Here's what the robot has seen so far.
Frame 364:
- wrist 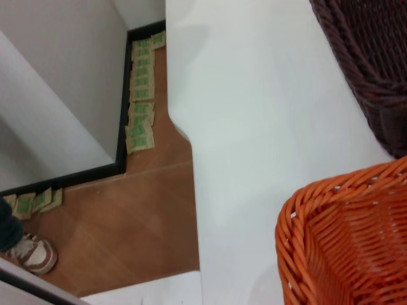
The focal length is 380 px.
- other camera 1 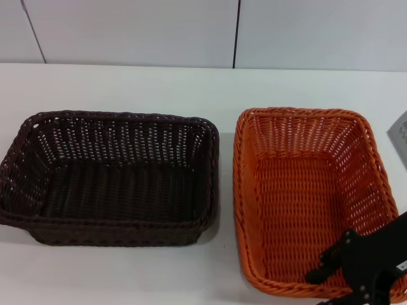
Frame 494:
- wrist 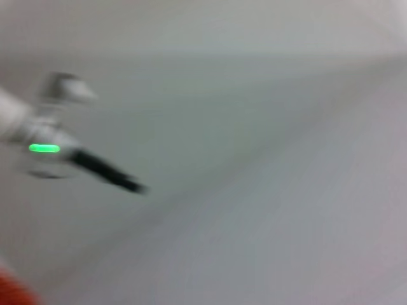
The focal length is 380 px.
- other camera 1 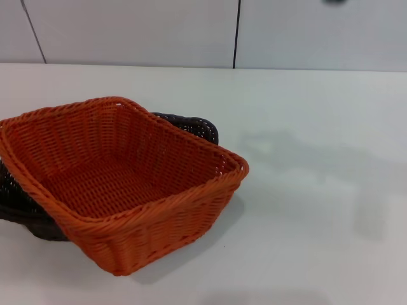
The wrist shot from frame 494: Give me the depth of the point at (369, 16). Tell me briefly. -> Along the camera's viewing axis, the point at (369, 16) is 1.27m out.
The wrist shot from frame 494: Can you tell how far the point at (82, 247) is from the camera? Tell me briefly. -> Along the camera's viewing axis, the point at (82, 247) is 1.41m out.
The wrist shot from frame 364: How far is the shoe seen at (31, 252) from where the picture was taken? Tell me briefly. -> Seen from the camera, the shoe seen at (31, 252) lies at a depth of 1.14m.
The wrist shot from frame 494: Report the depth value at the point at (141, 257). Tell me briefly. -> The depth of the point at (141, 257) is 1.24m.
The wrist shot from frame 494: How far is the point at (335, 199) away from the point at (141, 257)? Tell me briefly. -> The estimated distance from the point at (141, 257) to the point at (335, 199) is 0.63m.
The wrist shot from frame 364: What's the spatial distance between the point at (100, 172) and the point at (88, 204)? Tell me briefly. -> The point at (100, 172) and the point at (88, 204) sit about 0.12m from each other.
